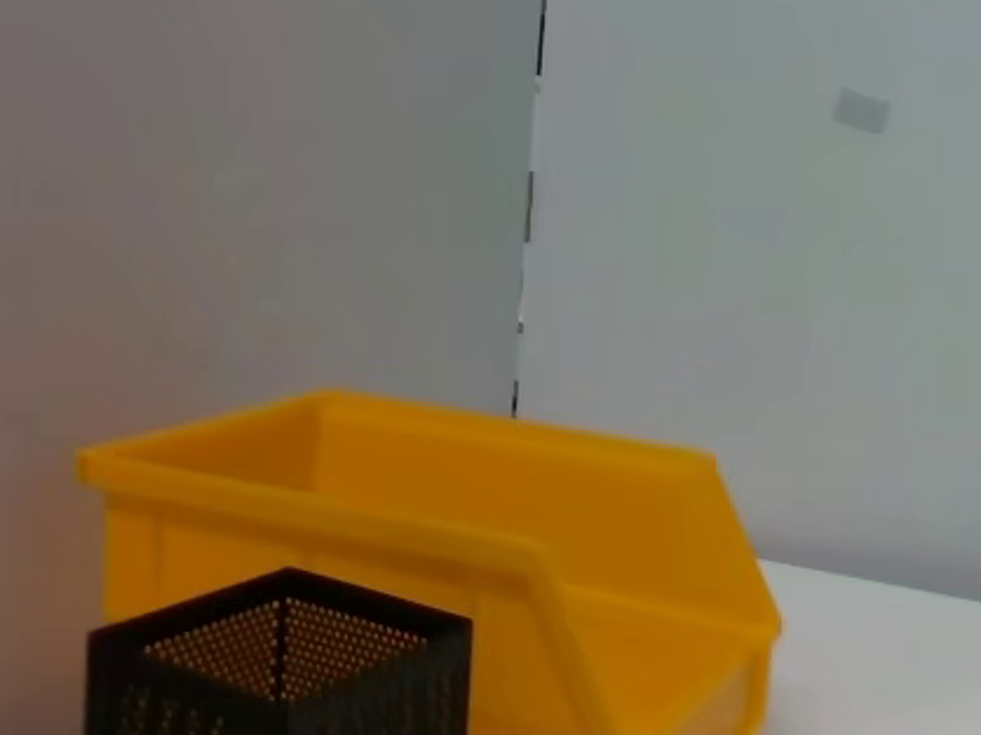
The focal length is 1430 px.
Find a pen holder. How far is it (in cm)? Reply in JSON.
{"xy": [280, 663], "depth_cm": 42.5}
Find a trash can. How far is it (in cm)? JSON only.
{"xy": [435, 524], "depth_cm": 44.4}
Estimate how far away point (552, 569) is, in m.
0.427
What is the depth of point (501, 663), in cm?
43.9
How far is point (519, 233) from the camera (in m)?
0.861
